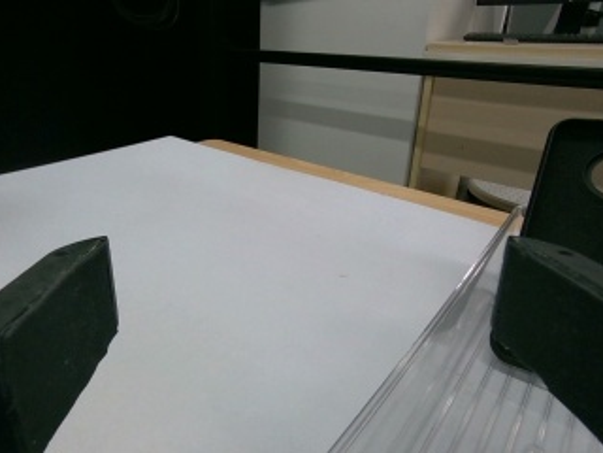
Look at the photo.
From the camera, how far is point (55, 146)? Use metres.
The depth is 1.251 metres.

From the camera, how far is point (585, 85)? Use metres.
The depth is 0.934 metres.

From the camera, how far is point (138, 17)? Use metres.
The depth is 1.377 metres.

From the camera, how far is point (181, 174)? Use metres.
The depth is 0.527 metres.

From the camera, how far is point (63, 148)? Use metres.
The depth is 1.272 metres.

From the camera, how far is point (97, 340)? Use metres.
The depth is 0.081 metres.

